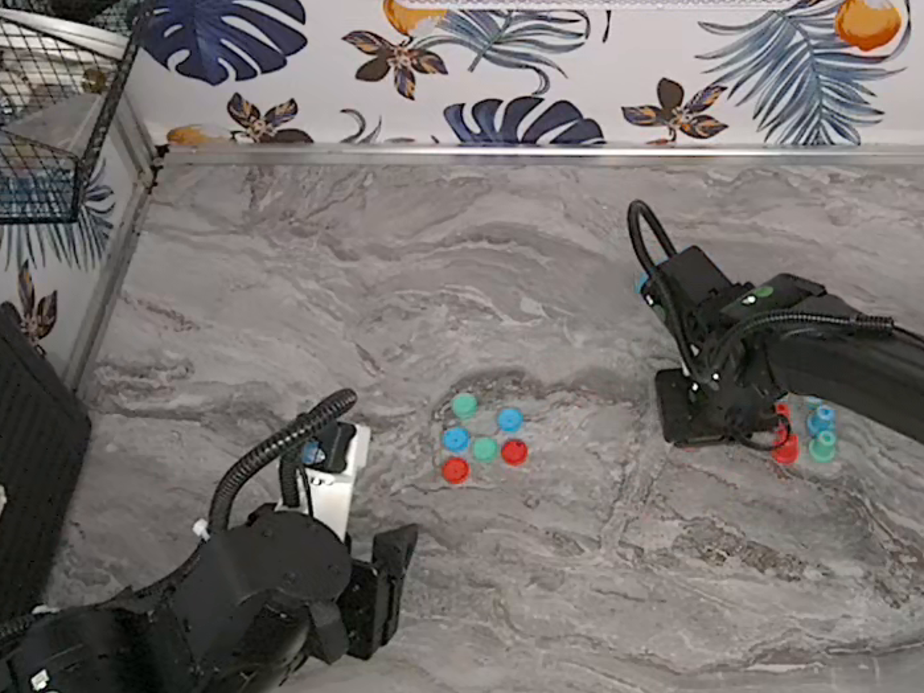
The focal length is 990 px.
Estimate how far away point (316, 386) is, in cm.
103.2
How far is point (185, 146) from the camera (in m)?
1.287
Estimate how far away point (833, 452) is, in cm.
97.0
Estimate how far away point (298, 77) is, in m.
1.195
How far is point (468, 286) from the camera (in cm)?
111.4
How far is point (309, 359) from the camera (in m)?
1.057
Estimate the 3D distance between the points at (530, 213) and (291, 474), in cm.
66.1
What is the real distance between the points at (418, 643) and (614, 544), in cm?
19.7
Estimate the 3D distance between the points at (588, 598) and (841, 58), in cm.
68.8
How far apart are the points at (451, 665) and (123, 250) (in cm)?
67.1
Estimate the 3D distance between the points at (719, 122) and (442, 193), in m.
0.365
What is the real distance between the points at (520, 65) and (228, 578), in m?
0.825
